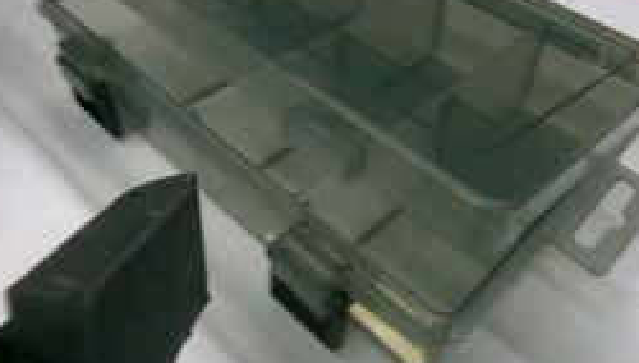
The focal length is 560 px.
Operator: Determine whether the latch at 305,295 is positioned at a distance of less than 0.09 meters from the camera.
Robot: No.
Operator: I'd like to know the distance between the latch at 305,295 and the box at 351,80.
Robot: 0.088 meters.
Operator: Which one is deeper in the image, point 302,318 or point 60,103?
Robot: Point 60,103.
